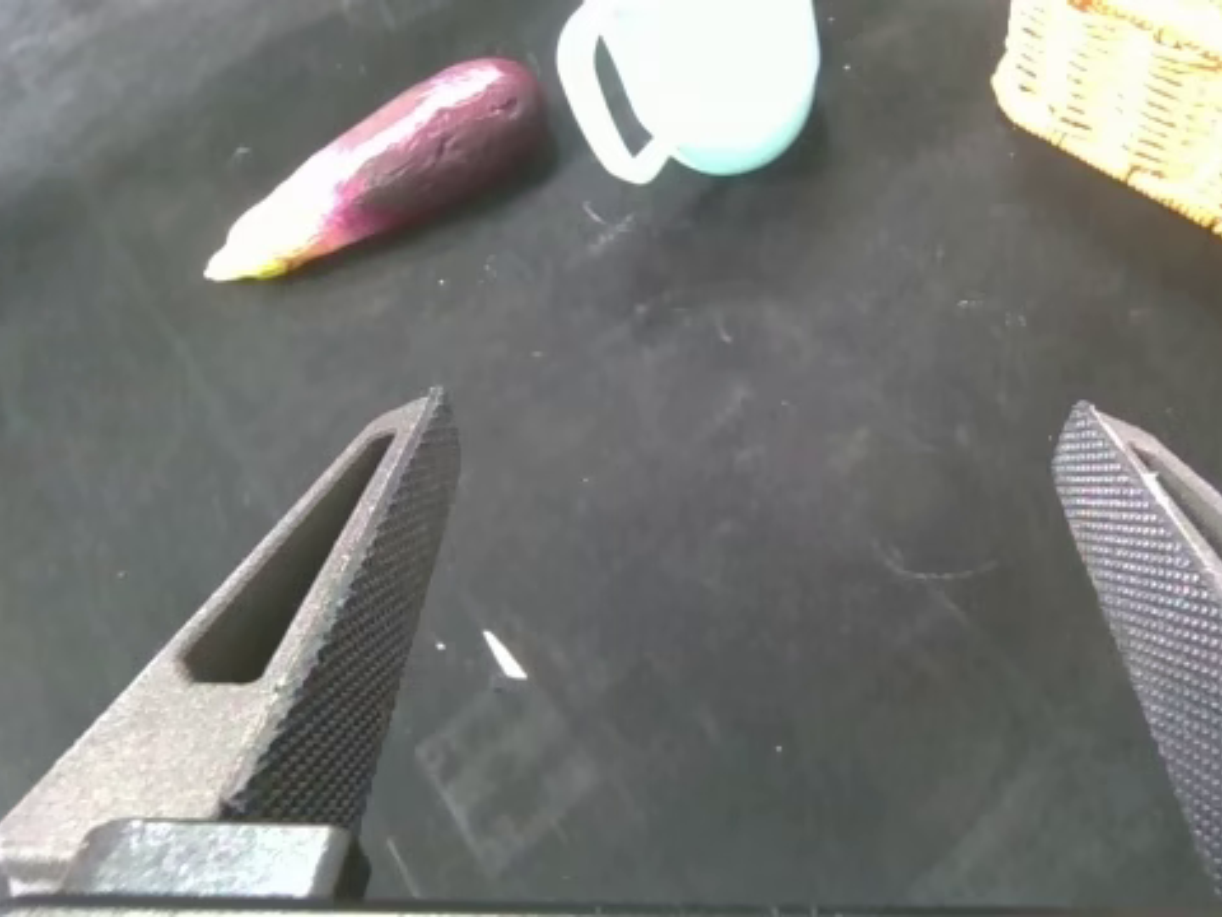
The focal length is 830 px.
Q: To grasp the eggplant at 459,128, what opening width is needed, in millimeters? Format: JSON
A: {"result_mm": 42}
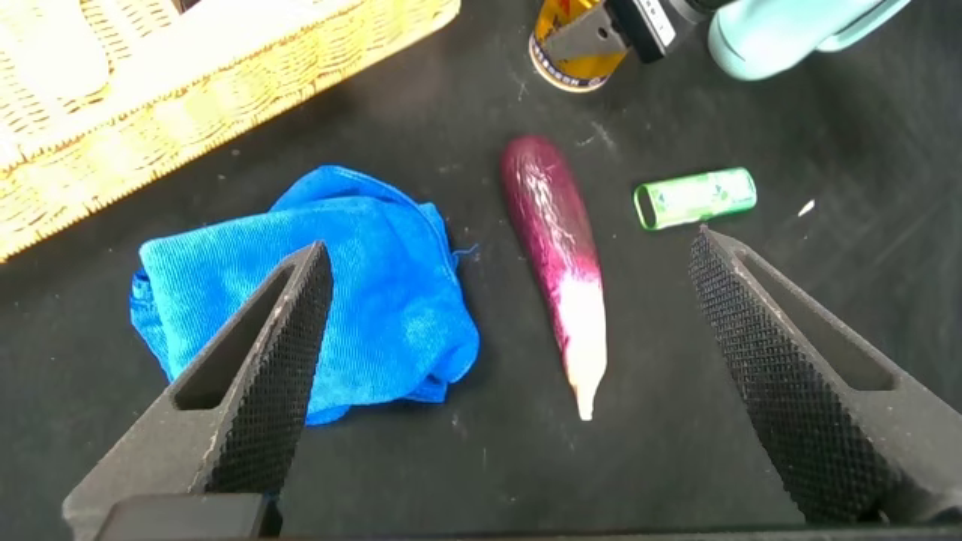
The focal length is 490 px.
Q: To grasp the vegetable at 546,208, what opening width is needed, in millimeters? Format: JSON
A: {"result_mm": 35}
